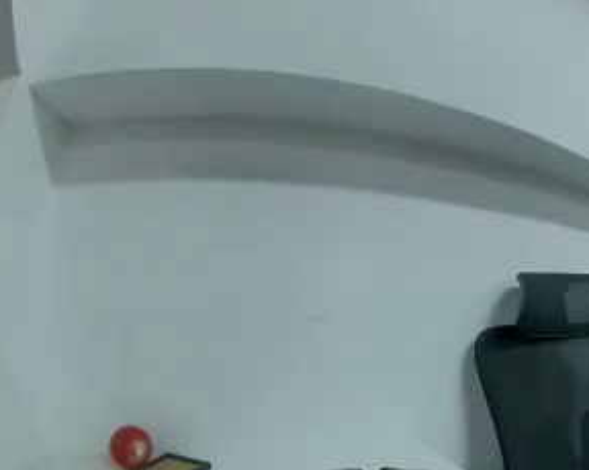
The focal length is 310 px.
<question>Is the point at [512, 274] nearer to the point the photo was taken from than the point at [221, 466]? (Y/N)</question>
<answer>N</answer>
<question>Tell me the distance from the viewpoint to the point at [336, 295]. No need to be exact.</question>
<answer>66 cm</answer>
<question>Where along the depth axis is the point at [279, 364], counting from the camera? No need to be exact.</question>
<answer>61 cm</answer>
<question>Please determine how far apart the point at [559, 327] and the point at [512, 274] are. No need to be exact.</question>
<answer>20 cm</answer>
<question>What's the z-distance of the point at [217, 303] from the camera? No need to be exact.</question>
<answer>64 cm</answer>
